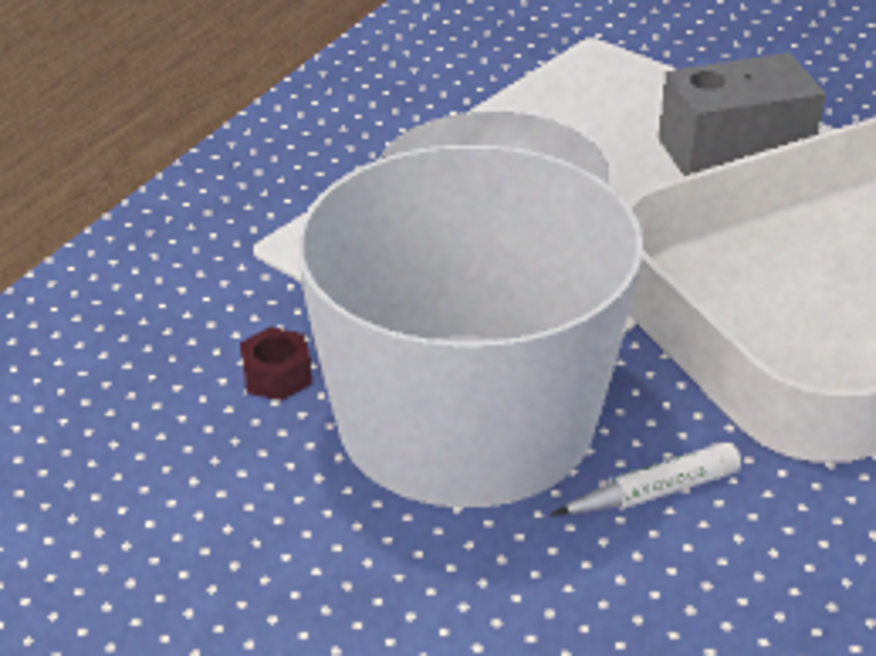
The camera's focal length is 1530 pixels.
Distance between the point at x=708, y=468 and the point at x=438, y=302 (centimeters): 18.7
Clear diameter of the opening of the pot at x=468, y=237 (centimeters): 16.7
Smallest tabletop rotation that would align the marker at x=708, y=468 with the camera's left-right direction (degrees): 24
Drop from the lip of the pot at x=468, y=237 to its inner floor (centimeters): 11.9
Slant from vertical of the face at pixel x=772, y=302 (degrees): 90
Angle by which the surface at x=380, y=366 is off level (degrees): 84
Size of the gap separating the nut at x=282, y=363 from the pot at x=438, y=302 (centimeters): 1.9
